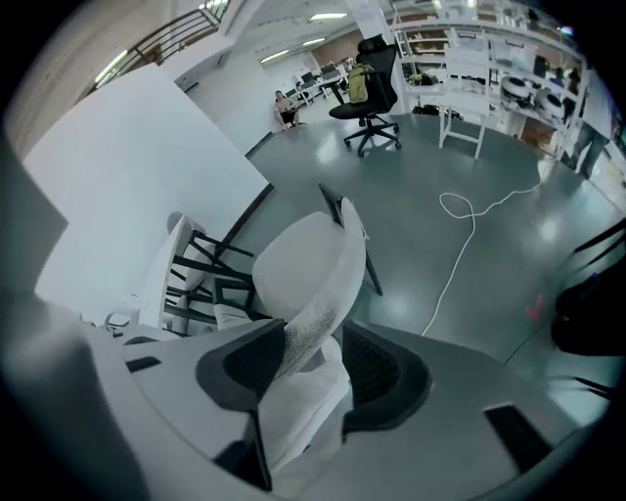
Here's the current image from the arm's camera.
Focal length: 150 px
- Which is closer: the point at x=279, y=161, the point at x=251, y=218?
- The point at x=251, y=218.
- Estimate how far from the lens the point at x=231, y=247 is. Use m.
- 1.184 m.
- Camera-to-point at x=201, y=288 range? Use m.
- 1.178 m.
